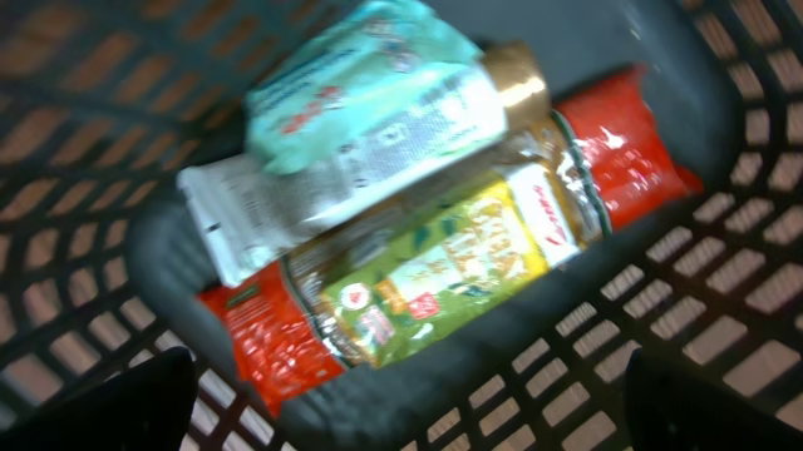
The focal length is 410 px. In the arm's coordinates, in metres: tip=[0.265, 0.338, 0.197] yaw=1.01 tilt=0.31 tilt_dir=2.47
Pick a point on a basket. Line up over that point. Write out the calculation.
Basket: at (129, 73)
Going straight down, the gripper lands at: (393, 261)
Gap right in the picture ~ -0.100 m
Gap up in the picture ~ 0.082 m
Picture right, in the arm's axes = (cos(yaw), sin(yaw)) = (cos(1.01), sin(1.01)) = (0.532, 0.847)
Picture up, in the arm's axes = (-sin(yaw), cos(yaw)) = (-0.847, 0.532)
Move = gap right * picture right + gap up * picture up = -0.100 * (0.532, 0.847) + 0.082 * (-0.847, 0.532) = (-0.123, -0.041) m
Goal = tip + move = (0.265, 0.338) + (-0.123, -0.041) = (0.142, 0.297) m
Distance to move = sqrt((-0.123)**2 + (-0.041)**2) = 0.130 m
Lined up to begin with (within 0.02 m)? 0.130 >= 0.02, so no
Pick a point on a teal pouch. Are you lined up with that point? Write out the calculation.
Teal pouch: at (360, 73)
Going straight down, the gripper lands at: (393, 261)
Gap right in the picture ~ -0.016 m
Gap up in the picture ~ 0.094 m
Picture right, in the arm's axes = (cos(yaw), sin(yaw)) = (cos(1.01), sin(1.01)) = (0.532, 0.847)
Picture up, in the arm's axes = (-sin(yaw), cos(yaw)) = (-0.847, 0.532)
Move = gap right * picture right + gap up * picture up = -0.016 * (0.532, 0.847) + 0.094 * (-0.847, 0.532) = (-0.088, 0.036) m
Goal = tip + move = (0.265, 0.338) + (-0.088, 0.036) = (0.177, 0.374) m
Distance to move = sqrt((-0.088)**2 + 0.036**2) = 0.095 m
Lined up (within 0.02 m)? 0.095 >= 0.02, so no
